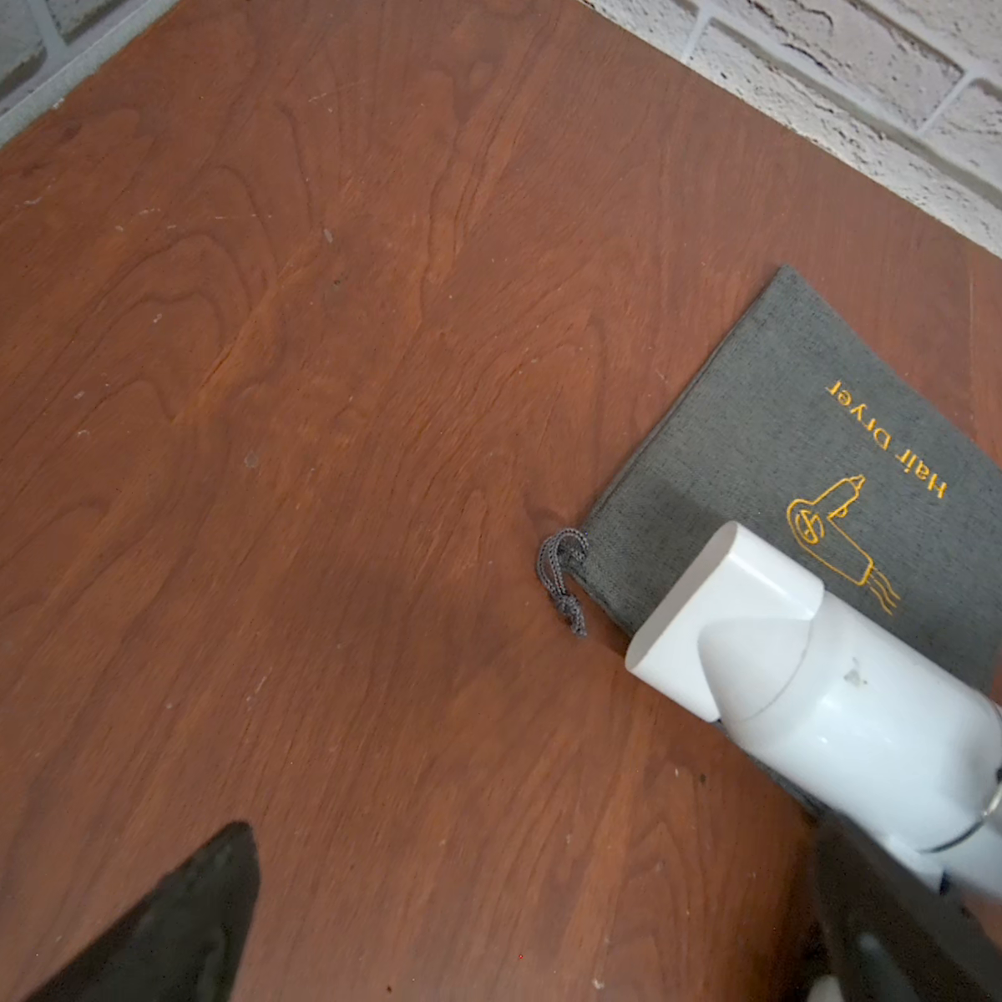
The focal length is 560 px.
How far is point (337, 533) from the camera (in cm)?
22.7
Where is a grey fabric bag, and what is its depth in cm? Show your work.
Pixel: (795, 443)
Edge pixels: (665, 417), (986, 689)
Size in pixels = sqrt((986 - 665)^2 + (689 - 417)^2) = 421 px
True size: about 20.9 cm
Depth = focal length * true size / size in pixels = 560 * 20.9 / 421 = 27.8 cm
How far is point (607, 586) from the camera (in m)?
0.249
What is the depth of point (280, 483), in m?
0.228
